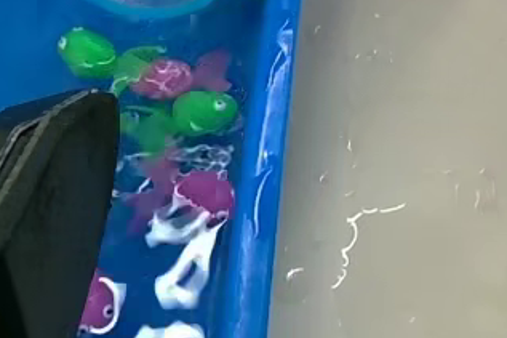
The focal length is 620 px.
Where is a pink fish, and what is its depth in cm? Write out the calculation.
Location: (167, 79)
Edges: (134, 82), (226, 71)
Span in the image = √((226 - 134)² + (82 - 71)²) = 93 px
Physical span ≈ 3.6 cm
Depth = focal length · physical span / span in the image = 620 · 3.6 / 93 = 24.0 cm
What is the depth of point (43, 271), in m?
0.07
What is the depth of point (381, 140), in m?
0.27
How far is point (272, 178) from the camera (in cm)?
16.4
